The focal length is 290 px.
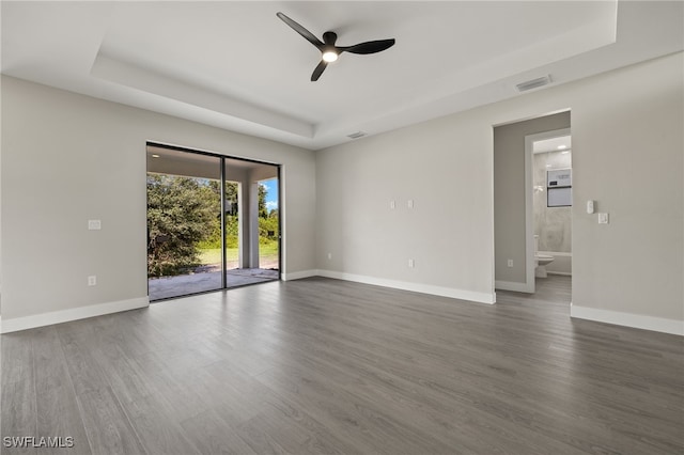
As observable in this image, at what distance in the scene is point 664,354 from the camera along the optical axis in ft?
8.30

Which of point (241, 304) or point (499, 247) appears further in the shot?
point (499, 247)

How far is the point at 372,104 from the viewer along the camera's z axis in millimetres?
4750

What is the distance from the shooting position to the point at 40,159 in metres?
3.43

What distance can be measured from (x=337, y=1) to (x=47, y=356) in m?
4.03

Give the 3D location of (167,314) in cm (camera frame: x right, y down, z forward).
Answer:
(-225, 112, 379)

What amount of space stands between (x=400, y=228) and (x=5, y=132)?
5229mm

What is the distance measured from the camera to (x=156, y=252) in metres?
4.91

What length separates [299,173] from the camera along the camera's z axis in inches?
253

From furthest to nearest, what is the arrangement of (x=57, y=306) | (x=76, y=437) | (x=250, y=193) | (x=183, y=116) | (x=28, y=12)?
1. (x=250, y=193)
2. (x=183, y=116)
3. (x=57, y=306)
4. (x=28, y=12)
5. (x=76, y=437)

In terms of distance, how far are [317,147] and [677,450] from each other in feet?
20.3

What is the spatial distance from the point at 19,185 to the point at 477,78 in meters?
5.46

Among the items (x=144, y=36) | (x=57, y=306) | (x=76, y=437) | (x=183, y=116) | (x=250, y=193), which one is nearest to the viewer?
(x=76, y=437)

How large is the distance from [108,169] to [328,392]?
160 inches

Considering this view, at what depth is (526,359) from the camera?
2463 mm

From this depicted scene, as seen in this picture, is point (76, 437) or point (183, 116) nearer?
point (76, 437)

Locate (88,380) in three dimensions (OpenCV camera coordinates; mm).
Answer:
(-1889, 1142, 2191)

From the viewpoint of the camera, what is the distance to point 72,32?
2.59 m

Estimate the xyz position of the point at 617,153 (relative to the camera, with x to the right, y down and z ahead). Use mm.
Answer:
(3067, -828, 3281)

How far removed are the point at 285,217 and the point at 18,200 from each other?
12.4 feet

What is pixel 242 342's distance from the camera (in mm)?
2869

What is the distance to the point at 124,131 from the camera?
4055 mm

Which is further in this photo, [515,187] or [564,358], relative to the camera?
[515,187]
